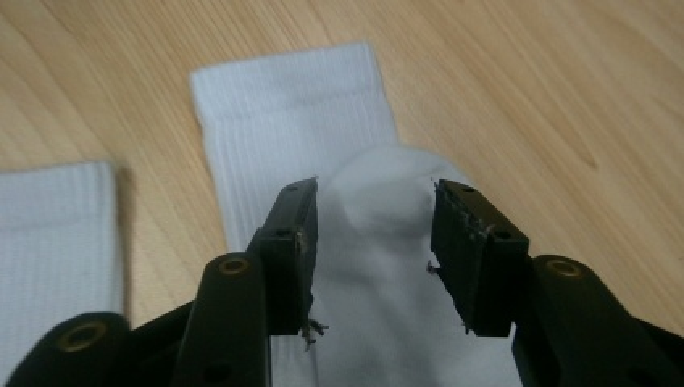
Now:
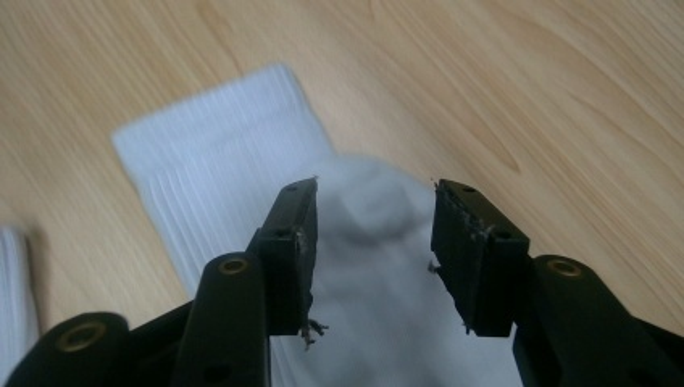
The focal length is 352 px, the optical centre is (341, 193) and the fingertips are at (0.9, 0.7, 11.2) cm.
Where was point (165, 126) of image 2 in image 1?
[243, 76]
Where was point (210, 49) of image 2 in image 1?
[301, 11]
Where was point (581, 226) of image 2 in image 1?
[655, 229]
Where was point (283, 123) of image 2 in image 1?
[355, 100]
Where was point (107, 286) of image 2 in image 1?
[188, 229]
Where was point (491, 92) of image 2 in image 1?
[573, 87]
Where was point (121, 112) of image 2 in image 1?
[210, 60]
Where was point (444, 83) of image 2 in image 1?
[528, 73]
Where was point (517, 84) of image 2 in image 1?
[599, 81]
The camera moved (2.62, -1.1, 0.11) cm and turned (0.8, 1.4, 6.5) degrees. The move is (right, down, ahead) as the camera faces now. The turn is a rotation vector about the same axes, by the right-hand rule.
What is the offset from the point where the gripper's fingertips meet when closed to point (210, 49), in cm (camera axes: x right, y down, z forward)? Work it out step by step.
In image 1: (301, 11)
Lens distortion: small
Corrected for the turn = (301, 11) rotated by (-0.8, -1.4, -6.5) degrees = (273, 23)
Shift in x = 273 - 210 = 63 px
Pixels from centre = 273 - 341 = -68 px
Depth = (focal length * move right - pixels from centre * move ahead) / shift = (352 * 2.62 - (-68) * 0.11) / 63 = (922.24 - (-7.48)) / 63 = 929.72 / 63 = 14.8 cm
Right of the camera = (x - centre x) * depth / focal length = (210 - 341) * 14.8 / 352 = -5.5 cm
Down from the camera = (y - centre y) * depth / focal length = (49 - 193) * 14.8 / 352 = -6.1 cm
Offset = (right, down, depth) - fingertips = (-5.5, -6.1, 14.8) - (0.9, 0.7, 11.2) = (-6.4, -6.8, 3.6) cm
Would closing now pinch that exact spot? no
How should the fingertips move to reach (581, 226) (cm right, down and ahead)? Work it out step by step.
In image 1: (655, 229)
Lens distortion: small
Corrected for the turn = (655, 229) rotated by (-0.8, -1.4, -6.5) degrees = (642, 199)
Shift in x = 642 - 581 = 61 px
Pixels from centre = 642 - 341 = 301 px
Depth = (focal length * move right - pixels from centre * move ahead) / shift = (352 * 2.62 - 301 * 0.11) / 61 = (922.24 - 33.11) / 61 = 889.13 / 61 = 14.6 cm
Right of the camera = (x - centre x) * depth / focal length = (581 - 341) * 14.6 / 352 = 10.0 cm
Down from the camera = (y - centre y) * depth / focal length = (226 - 193) * 14.6 / 352 = 1.4 cm
Offset = (right, down, depth) - fingertips = (10.0, 1.4, 14.6) - (0.9, 0.7, 11.2) = (9.1, 0.7, 3.4) cm
Would closing now pinch that exact spot? no
